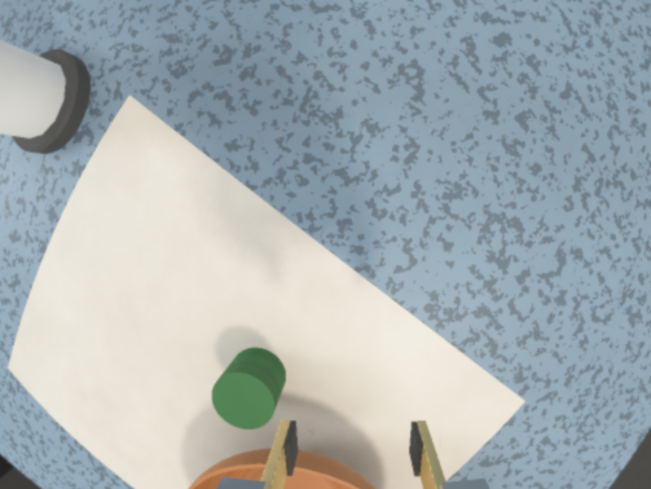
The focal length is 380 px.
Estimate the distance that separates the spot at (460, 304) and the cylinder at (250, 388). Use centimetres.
15.1

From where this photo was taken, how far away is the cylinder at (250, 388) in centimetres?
22.1

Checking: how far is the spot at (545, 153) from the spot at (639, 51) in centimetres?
15.3

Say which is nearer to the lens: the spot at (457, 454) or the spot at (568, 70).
spot at (568, 70)

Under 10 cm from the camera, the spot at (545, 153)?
no

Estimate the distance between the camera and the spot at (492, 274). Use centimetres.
24.7

